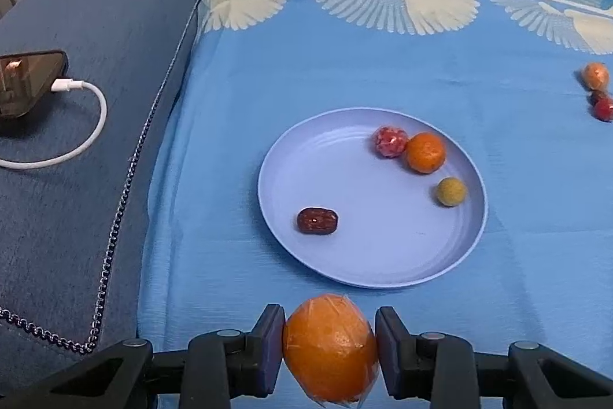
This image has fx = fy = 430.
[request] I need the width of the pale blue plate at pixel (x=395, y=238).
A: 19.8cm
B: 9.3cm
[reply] A
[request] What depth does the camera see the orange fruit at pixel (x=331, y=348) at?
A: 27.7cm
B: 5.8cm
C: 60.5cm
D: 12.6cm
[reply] D
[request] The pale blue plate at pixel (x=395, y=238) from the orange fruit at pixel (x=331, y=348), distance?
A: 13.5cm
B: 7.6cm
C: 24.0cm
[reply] C
